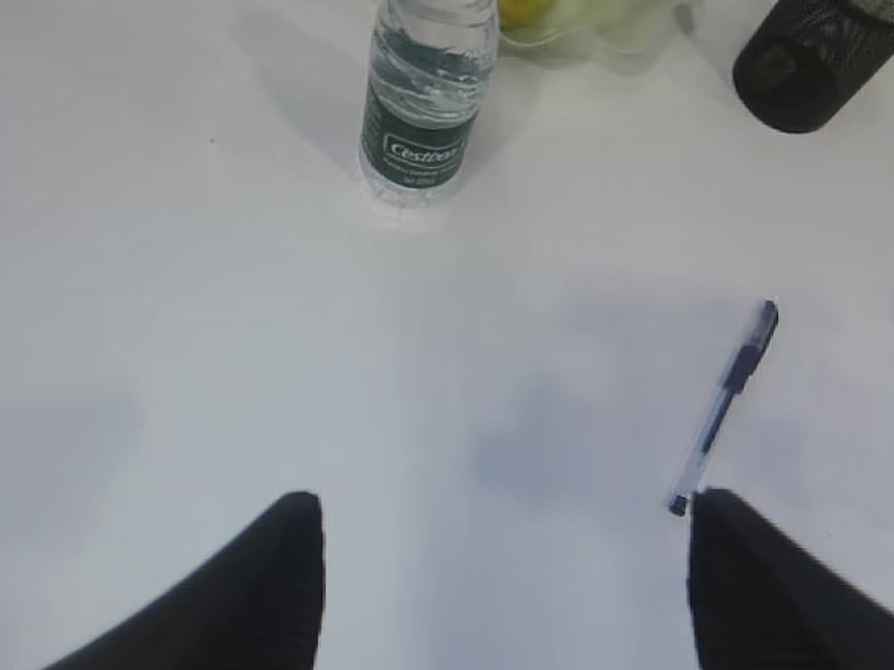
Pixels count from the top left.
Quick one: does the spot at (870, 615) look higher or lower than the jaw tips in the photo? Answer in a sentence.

The spot at (870, 615) is lower in the photo.

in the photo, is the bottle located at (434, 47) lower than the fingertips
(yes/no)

No.

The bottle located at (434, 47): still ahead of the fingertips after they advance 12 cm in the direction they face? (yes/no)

Yes.

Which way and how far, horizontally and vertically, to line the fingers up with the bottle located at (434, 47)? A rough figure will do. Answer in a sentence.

Move 3 cm left and 7 cm up.

